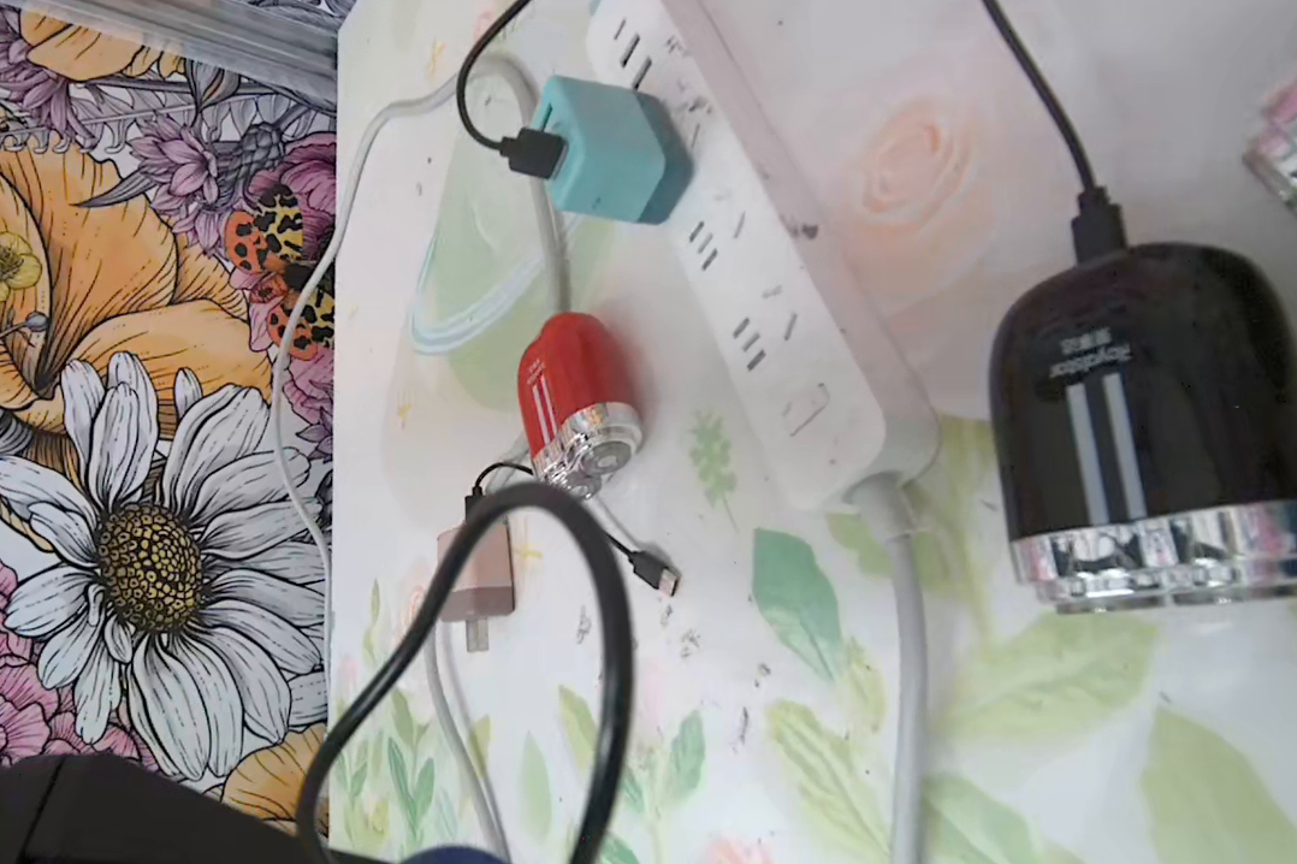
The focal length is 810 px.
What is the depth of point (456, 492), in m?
0.482
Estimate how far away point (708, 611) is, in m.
0.303
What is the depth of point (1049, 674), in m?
0.202
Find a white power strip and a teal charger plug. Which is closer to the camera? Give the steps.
White power strip: at (835, 400), depth ≈ 22.9 cm
Teal charger plug: at (626, 170), depth ≈ 26.8 cm
Depths: 22.9 < 26.8
Closer to the camera: white power strip
